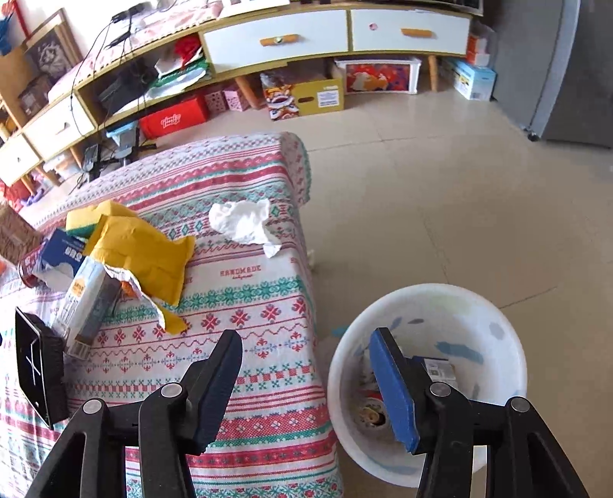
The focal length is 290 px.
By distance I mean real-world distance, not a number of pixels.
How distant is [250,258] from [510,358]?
28.1 cm

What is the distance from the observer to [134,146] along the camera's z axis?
33.49 inches

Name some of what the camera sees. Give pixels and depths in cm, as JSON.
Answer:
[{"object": "white bin", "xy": [494, 345], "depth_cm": 24.0}]

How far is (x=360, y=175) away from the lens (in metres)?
0.769

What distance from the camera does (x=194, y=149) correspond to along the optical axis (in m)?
0.387

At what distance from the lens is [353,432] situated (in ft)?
0.687

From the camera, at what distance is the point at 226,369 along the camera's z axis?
0.261ft

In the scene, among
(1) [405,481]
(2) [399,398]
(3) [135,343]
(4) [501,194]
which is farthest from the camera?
(4) [501,194]

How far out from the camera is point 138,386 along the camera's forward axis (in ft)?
0.725

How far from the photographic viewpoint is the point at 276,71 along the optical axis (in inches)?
35.44

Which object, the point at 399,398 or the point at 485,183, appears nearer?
the point at 399,398

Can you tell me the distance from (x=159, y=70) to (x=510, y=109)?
4.629ft

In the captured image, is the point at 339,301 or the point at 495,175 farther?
the point at 495,175

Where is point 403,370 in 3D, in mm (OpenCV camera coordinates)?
(27, 31, 72)

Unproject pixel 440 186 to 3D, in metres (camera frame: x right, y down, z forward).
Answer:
(0.372, -0.201, 0.725)

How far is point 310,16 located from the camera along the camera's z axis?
2.231 feet

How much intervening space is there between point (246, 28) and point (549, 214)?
1.125 meters

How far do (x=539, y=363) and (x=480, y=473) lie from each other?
27.4 centimetres
